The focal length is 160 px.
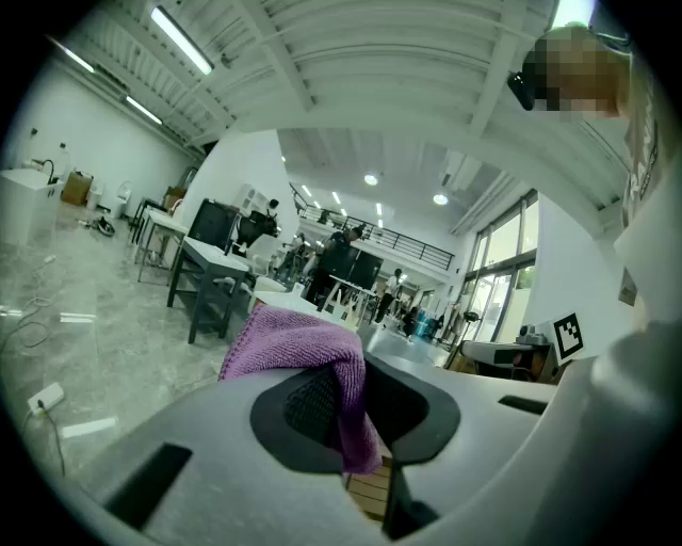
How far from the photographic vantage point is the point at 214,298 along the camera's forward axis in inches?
46.11

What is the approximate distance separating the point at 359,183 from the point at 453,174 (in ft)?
14.66

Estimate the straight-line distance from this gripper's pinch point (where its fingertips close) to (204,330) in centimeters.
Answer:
195.3

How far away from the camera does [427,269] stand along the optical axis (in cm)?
635.5

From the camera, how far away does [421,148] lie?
4458mm

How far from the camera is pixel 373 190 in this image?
7.28 m

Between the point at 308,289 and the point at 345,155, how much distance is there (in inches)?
274.41

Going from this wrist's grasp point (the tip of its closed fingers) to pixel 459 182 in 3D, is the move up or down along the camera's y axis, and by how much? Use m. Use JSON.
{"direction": "up", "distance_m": 3.071}

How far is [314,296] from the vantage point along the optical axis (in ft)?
8.16

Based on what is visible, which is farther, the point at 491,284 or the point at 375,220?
the point at 375,220

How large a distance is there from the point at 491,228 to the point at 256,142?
7.29 m

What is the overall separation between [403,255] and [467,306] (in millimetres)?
3271

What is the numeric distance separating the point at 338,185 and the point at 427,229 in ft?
16.08

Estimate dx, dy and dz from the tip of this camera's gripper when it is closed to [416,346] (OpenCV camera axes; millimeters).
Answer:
(1663, 1719, 3452)

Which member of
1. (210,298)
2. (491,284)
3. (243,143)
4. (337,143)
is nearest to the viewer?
(210,298)

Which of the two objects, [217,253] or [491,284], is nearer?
[217,253]

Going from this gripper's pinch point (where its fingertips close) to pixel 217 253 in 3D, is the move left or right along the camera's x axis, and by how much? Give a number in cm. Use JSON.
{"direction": "left", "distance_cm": 130.4}

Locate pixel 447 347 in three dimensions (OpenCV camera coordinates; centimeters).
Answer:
(305.7, 227.1, 424.7)

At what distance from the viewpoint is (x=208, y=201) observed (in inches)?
78.27

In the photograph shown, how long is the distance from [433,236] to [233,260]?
7.45 metres

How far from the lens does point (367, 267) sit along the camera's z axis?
2.19 meters

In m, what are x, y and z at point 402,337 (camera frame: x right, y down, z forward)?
(1.396, 1.637, 3.833)

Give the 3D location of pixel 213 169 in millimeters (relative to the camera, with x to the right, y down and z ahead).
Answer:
(-2387, -1866, 2089)

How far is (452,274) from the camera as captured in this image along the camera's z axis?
587.7 centimetres

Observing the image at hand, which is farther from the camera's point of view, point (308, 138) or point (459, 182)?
point (308, 138)

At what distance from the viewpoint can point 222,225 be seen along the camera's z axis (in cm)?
212.2

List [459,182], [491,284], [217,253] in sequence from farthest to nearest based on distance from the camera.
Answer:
1. [459,182]
2. [491,284]
3. [217,253]
